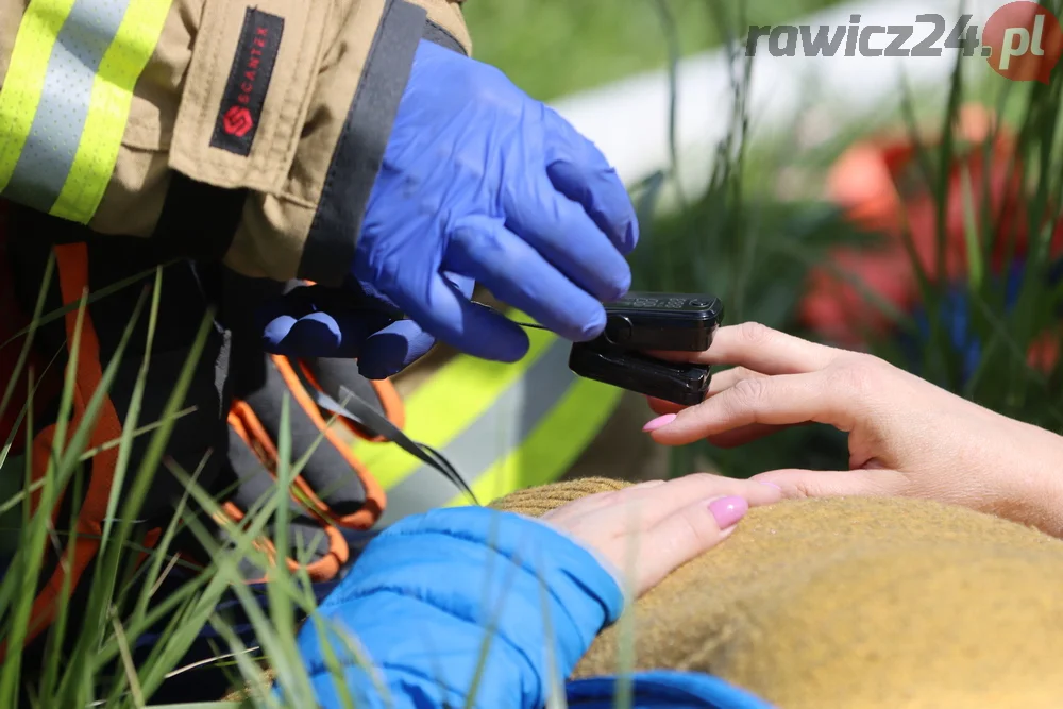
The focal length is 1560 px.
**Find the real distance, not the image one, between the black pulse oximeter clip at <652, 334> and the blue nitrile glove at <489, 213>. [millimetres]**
86 mm.

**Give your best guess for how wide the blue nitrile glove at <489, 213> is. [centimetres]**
11.7 cm.

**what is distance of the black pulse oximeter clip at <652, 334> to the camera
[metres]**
0.638 m.

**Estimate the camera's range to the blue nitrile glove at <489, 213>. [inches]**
24.0 in.

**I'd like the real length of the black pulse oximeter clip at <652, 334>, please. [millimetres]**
64 mm.

